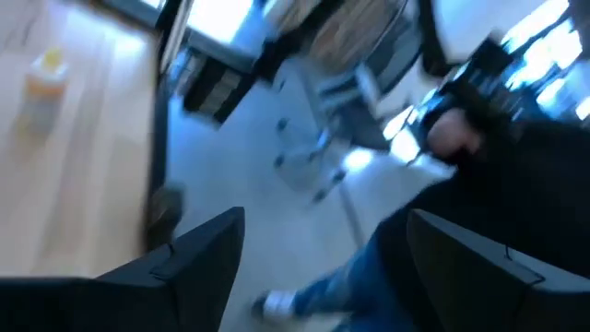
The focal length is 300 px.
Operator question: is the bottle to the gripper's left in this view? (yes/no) Yes.
